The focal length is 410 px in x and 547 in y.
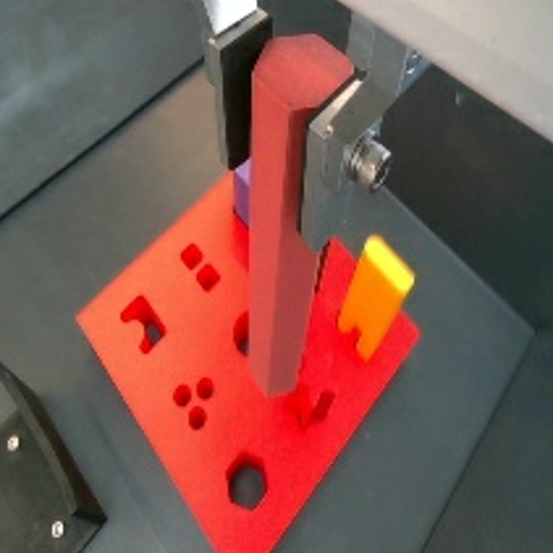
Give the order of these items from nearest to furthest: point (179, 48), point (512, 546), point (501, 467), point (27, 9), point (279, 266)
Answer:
1. point (279, 266)
2. point (512, 546)
3. point (501, 467)
4. point (27, 9)
5. point (179, 48)

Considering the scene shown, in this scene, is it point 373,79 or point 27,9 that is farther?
point 27,9

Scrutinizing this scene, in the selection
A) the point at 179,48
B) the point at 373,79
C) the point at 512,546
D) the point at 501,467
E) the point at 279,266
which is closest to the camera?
the point at 373,79

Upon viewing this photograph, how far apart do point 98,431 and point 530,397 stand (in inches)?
16.39

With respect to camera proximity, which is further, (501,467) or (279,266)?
(501,467)

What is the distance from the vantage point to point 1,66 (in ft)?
1.458

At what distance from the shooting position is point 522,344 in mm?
448

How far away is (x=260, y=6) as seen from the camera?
53.5 centimetres

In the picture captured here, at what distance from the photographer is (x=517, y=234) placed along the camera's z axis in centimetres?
42.6

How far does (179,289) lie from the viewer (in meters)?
0.390

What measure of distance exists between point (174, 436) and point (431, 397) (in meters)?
0.254

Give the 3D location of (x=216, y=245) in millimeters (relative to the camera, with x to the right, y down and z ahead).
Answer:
(-61, -24, 411)

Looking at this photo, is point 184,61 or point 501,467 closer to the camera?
point 501,467

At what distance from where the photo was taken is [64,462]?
1.090ft

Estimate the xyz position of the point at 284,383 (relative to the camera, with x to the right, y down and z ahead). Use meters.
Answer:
(0.004, 0.046, 0.236)

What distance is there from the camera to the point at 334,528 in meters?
0.370

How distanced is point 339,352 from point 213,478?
0.451 ft

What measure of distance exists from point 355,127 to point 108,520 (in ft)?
1.172

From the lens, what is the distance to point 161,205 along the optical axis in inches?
19.03

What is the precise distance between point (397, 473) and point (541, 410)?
5.52 inches

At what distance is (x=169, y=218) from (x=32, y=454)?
0.745 feet

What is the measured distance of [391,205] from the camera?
505mm

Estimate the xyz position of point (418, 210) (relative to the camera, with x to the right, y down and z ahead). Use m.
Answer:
(0.170, -0.059, 0.497)
